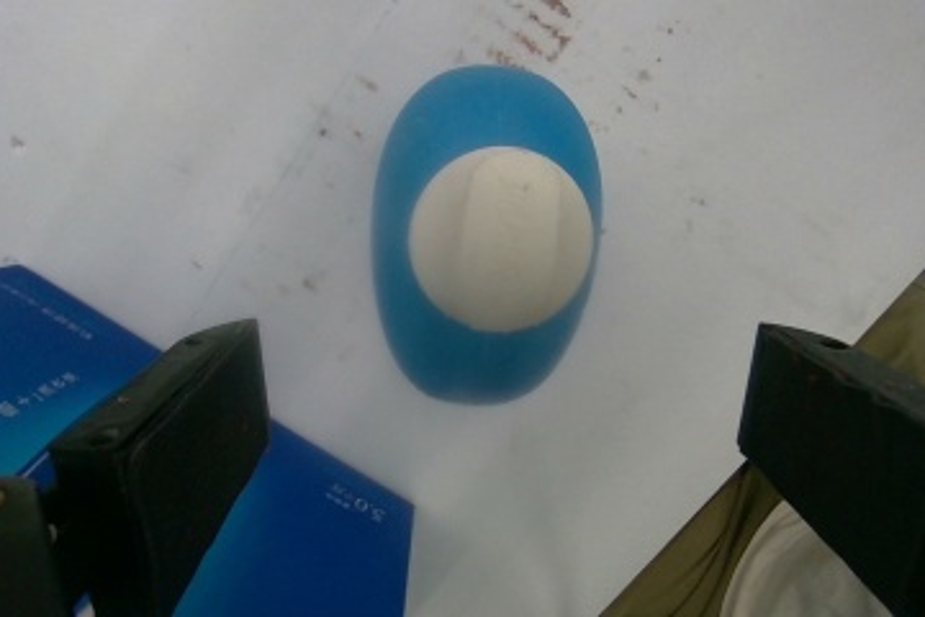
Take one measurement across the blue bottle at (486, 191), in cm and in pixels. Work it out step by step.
Actual size ≈ 8.0 cm
Endpoints: (486, 68), (486, 402)
Size in the image = 402 - 68 = 334 px
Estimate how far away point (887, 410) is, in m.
0.067
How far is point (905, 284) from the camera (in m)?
0.301
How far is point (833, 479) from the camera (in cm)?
7.6
